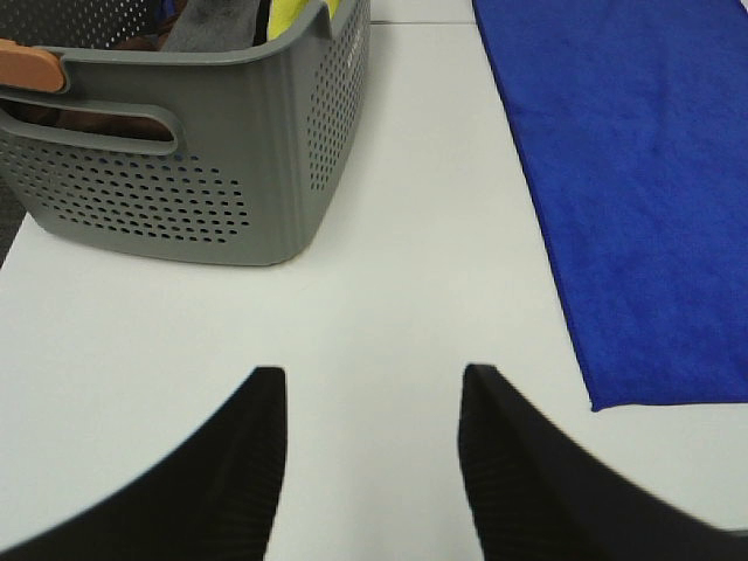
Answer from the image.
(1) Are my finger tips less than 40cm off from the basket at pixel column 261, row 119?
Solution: Yes
